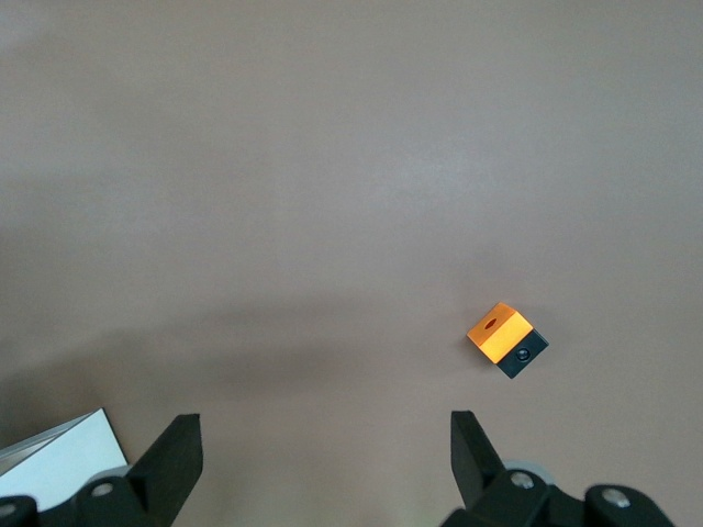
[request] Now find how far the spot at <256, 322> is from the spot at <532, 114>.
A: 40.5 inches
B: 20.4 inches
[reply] B
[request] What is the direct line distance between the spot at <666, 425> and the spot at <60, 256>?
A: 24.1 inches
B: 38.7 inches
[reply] B
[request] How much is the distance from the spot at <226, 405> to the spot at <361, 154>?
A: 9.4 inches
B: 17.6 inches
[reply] B
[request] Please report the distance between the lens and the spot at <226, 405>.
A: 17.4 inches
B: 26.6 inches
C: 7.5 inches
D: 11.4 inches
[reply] B
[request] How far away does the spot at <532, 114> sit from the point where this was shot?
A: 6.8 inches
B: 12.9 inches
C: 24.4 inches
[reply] C
